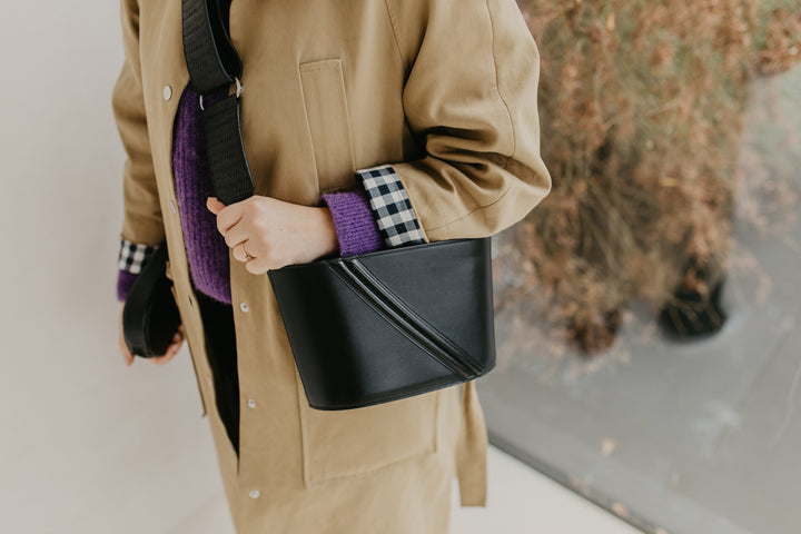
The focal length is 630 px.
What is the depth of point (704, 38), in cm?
97.8
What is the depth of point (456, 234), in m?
0.700
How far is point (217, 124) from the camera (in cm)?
67.9
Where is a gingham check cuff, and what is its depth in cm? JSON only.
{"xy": [391, 207], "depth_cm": 66.1}
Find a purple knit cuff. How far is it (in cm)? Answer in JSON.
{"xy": [354, 223], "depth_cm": 65.9}
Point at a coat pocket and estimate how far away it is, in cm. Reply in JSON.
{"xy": [366, 435], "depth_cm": 80.5}
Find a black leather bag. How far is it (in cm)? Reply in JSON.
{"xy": [388, 320], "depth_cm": 68.6}
